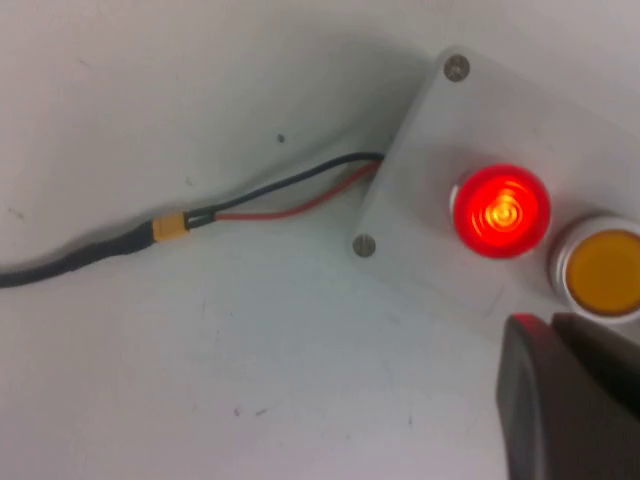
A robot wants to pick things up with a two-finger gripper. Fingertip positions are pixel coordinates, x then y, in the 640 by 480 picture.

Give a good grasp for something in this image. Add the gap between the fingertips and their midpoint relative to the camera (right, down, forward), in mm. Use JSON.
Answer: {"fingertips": [[126, 201], [151, 273]], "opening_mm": 34, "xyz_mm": [-78, -4, 273]}

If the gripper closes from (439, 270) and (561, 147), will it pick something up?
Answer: Yes

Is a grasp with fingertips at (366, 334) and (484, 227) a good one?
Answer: No

